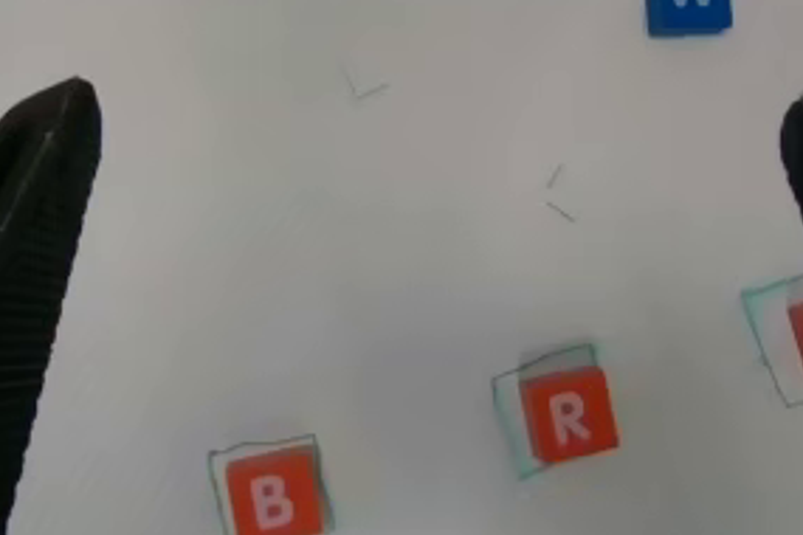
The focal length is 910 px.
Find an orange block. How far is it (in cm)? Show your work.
Position in the image: (570, 420)
Opposite edges: (559, 372), (579, 457)
Span in pixels = √((579 - 559)² + (457 - 372)²) = 87 px
Physical span ≈ 3.1 cm
Distance = focal length · physical span / span in pixels = 910 · 3.1 / 87 = 32.4 cm
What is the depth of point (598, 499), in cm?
34.5
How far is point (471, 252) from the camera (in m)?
0.35
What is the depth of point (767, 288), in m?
0.36
